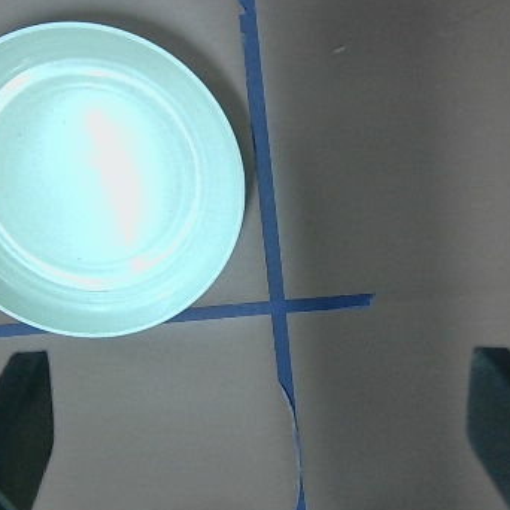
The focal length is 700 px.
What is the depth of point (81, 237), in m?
0.445
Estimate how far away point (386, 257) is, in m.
0.444
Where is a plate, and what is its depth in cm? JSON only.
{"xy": [82, 181], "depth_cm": 43.3}
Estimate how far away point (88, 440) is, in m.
0.508
